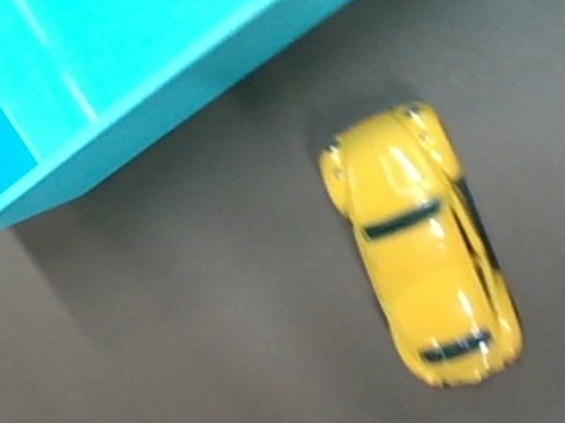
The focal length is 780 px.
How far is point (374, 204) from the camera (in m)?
0.27
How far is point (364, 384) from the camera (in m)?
0.32
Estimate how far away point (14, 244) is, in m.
0.33
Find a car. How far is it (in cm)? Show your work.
Pixel: (392, 176)
Endpoints: (367, 118), (482, 377)
Size in the image = √((482 - 367)² + (377 - 118)²) = 283 px
Physical size ≈ 10.2 cm
Distance = focal length · physical size / size in the image = 780 · 10.2 / 283 = 28.1 cm
